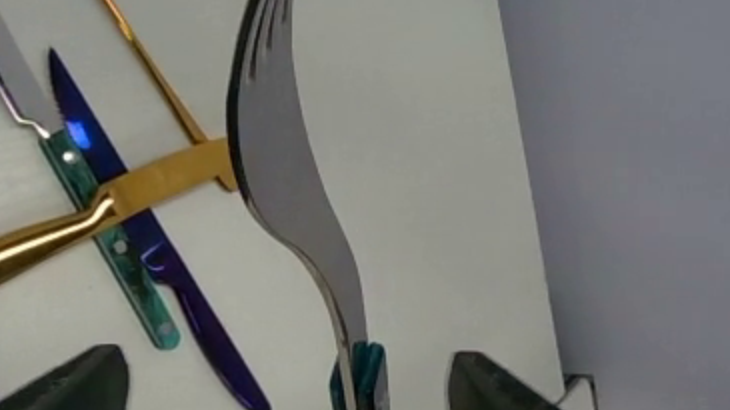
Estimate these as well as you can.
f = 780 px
To avoid the teal handle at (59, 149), does the gripper go right or left? Answer: right
Would the gripper's fingertips be short of the teal handle after a 8 centimeters push forward? Answer: Yes.
